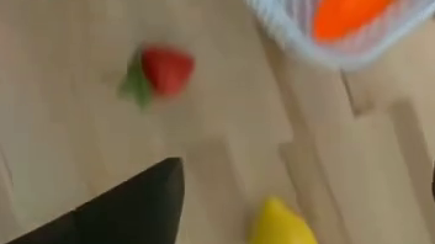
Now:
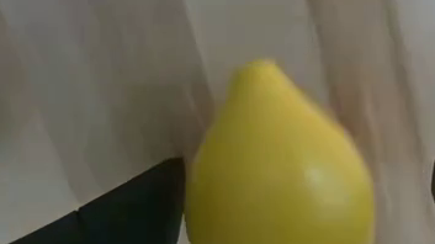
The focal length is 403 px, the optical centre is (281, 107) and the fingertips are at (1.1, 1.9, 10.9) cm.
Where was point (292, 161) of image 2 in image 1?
[286, 237]
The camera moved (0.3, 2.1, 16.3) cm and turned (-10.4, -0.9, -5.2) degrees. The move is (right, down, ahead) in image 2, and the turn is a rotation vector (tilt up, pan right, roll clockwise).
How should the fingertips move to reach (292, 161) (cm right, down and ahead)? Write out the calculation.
In image 1: (286, 237)
Lens distortion: small
With the camera's turn undone = (286, 237) rotated by (10.4, 0.9, 5.2) degrees = (284, 160)
Disparity in x = 284 - 292 = -8 px, too small to triangulate
Depth by eye ≈ 8.8 cm
Right of the camera = (x - centre x) * depth / focal length = (292 - 281) * 8.8 / 403 = 0.2 cm
Down from the camera = (y - centre y) * depth / focal length = (161 - 107) * 8.8 / 403 = 1.2 cm
From the fingertips = (right, down, depth) - fingertips = (0.2, 1.2, 8.8) - (1.1, 1.9, 10.9) = (-0.9, -0.7, -2.1) cm
Between the fingers? maybe
